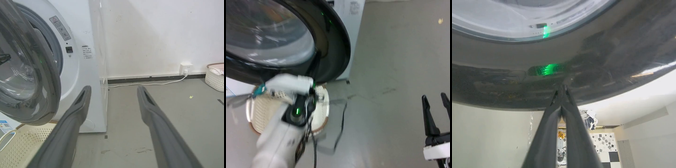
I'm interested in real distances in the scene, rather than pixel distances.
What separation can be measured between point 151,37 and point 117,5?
13.48 inches

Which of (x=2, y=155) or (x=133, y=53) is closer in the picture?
(x=2, y=155)

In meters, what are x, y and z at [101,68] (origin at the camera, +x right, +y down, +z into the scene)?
(-0.050, -0.071, 0.531)

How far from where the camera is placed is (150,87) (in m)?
1.022

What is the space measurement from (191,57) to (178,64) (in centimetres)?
11.3

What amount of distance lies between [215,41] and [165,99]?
64.5 cm

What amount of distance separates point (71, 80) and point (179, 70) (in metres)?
0.975

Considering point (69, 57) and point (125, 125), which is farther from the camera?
point (125, 125)

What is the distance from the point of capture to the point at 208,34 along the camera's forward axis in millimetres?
889

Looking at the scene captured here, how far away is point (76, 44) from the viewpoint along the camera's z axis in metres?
0.393

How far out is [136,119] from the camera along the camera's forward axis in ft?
2.442

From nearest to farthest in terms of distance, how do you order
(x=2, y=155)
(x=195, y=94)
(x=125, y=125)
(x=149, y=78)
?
(x=2, y=155) < (x=125, y=125) < (x=195, y=94) < (x=149, y=78)

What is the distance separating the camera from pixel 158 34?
0.892m

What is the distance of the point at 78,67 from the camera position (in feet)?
1.483

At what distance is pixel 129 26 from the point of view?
860 mm

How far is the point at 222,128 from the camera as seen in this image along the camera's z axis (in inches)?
25.02

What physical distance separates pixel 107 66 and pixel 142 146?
2.200ft

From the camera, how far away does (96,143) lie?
622mm

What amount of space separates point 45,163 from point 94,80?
0.421 m

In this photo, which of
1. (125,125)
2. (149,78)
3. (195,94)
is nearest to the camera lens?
(125,125)

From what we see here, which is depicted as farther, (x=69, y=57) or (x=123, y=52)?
(x=123, y=52)

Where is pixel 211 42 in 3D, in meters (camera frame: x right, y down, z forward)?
(0.812, -0.337, 0.921)

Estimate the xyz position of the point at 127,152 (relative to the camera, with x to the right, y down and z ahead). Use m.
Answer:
(0.078, 0.338, 0.575)
